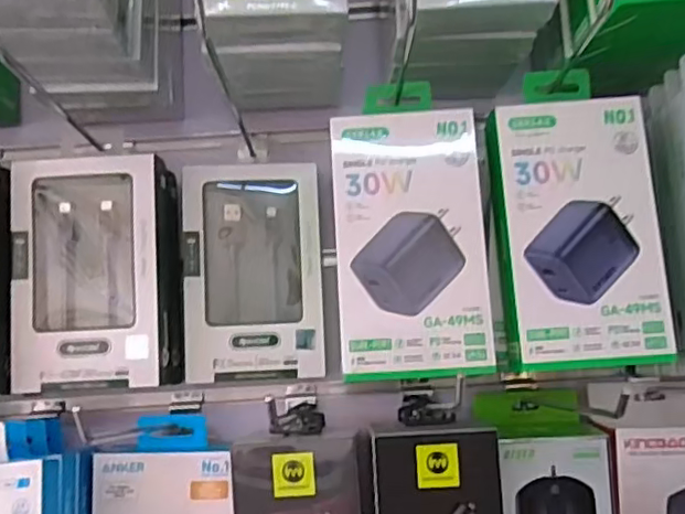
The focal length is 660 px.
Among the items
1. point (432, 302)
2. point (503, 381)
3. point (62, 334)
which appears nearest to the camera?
point (432, 302)

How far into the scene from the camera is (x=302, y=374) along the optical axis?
0.477 meters

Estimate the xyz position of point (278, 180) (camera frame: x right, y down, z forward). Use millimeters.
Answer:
(-48, -57, 490)

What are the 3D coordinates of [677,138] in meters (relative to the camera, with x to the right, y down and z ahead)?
(0.213, -0.075, 0.420)

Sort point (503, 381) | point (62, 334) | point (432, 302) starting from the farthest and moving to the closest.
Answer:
1. point (503, 381)
2. point (62, 334)
3. point (432, 302)

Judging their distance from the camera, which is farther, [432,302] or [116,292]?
[116,292]

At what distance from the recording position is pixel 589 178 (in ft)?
1.313

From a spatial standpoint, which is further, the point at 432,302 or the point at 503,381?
the point at 503,381

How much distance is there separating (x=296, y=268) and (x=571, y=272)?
0.193 meters

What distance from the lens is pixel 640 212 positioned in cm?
39.5

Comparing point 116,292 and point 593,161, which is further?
point 116,292

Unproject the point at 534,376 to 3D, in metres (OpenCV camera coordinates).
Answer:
(0.147, 0.091, 0.504)

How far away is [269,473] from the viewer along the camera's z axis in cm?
41.7

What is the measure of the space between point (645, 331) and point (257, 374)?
0.842 ft

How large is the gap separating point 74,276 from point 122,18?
178 millimetres

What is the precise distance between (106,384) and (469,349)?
0.789 feet

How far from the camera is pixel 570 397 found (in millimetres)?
494

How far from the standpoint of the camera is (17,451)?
41.6 centimetres

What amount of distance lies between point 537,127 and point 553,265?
0.085 metres

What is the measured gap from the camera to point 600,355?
0.386m

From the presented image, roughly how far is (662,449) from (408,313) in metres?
0.203

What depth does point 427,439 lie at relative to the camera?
419mm

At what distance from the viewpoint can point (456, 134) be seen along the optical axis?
40.6cm
